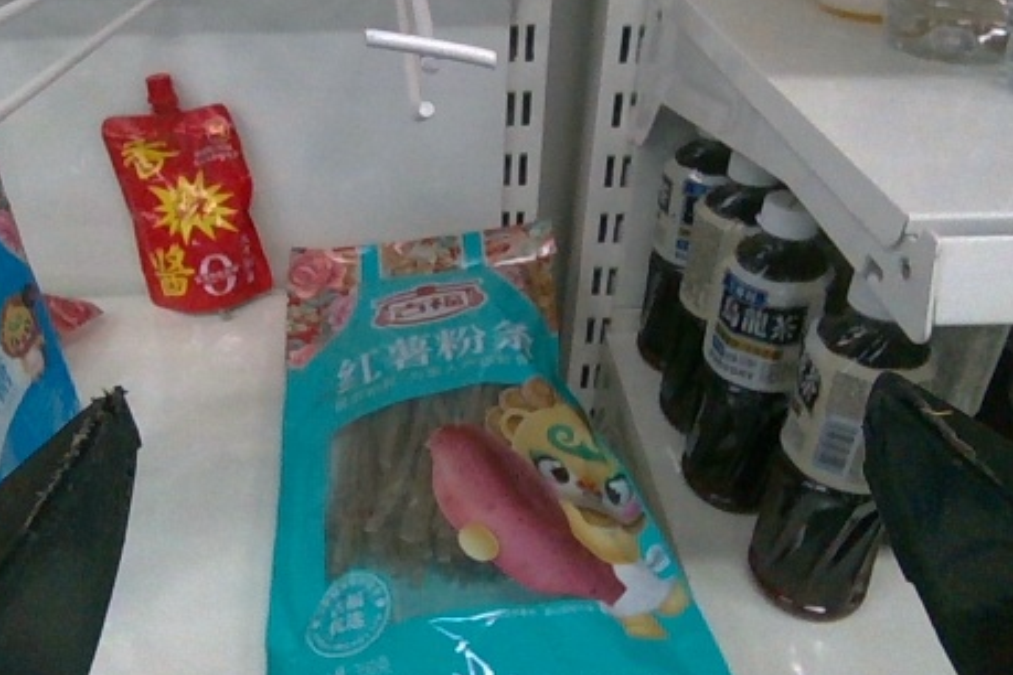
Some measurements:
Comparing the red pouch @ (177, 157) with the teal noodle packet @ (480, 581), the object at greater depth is the red pouch.
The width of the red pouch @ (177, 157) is 8.9 cm.
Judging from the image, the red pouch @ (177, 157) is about 17.6 cm long.
